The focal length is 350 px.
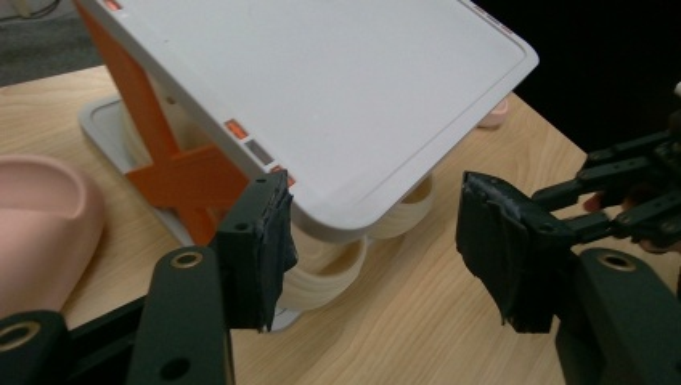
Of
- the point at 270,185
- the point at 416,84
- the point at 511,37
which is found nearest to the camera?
the point at 270,185

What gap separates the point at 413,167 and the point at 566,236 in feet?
0.288

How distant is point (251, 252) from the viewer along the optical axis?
71 millimetres

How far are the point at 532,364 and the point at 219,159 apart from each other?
0.325 meters

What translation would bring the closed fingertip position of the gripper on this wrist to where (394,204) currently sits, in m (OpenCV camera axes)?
(0.011, 0.003, 0.027)

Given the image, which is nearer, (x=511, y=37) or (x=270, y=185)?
(x=270, y=185)

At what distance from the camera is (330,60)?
0.178 m

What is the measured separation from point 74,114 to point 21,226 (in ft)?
0.506

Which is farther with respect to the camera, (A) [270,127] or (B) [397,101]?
(B) [397,101]

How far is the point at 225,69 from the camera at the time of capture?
0.150 m

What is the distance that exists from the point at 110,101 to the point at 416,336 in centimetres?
34.2

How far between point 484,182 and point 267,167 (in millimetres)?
74

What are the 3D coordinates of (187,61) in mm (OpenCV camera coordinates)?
(-64, -55, 145)

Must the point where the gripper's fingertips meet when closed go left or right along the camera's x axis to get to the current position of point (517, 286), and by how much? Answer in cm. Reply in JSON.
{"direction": "right", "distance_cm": 2.8}

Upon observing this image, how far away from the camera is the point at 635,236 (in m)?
0.240

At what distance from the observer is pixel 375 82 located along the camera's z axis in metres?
0.180

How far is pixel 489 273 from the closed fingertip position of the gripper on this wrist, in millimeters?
41

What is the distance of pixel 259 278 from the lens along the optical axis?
73 millimetres

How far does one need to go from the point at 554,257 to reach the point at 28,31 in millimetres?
1636

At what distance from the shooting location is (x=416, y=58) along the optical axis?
206 millimetres

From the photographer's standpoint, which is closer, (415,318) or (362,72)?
(362,72)

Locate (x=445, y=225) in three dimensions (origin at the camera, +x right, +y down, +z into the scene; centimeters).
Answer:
(11.2, 3.5, 37.0)

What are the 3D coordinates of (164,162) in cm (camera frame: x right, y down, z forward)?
(-9.9, -1.7, 19.4)

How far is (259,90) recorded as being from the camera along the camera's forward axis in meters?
0.150

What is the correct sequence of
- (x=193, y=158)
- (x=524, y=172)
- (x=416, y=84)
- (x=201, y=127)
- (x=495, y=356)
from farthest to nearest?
(x=524, y=172)
(x=495, y=356)
(x=416, y=84)
(x=193, y=158)
(x=201, y=127)

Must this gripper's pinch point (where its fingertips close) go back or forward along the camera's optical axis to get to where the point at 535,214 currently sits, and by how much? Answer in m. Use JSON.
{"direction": "back", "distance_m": 0.036}

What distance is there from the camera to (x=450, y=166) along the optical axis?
42.5cm
